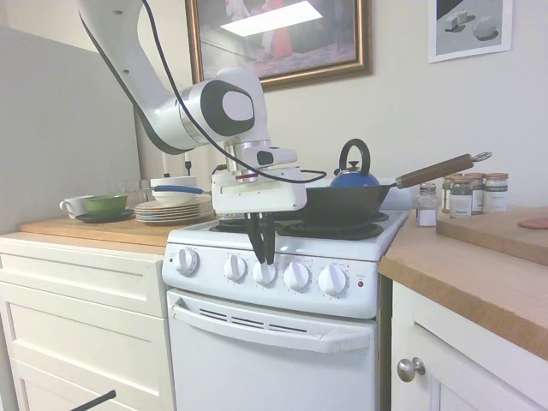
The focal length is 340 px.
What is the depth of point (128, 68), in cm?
50.6
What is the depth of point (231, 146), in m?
0.586
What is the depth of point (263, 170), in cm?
57.5
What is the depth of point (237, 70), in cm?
56.5
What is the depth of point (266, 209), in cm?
59.9
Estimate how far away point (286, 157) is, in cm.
56.2
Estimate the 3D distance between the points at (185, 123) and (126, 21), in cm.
15.0
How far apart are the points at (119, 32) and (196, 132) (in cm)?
16.5
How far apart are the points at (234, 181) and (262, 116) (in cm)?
13.0
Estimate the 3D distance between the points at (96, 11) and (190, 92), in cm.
14.7
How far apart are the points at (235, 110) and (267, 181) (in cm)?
13.7
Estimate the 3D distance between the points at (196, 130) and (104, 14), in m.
0.181
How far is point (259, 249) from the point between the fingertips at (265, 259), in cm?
2.3
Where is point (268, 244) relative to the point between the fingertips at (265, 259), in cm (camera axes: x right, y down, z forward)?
0.5, -2.9, -1.5
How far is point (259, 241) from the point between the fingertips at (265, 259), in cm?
3.7
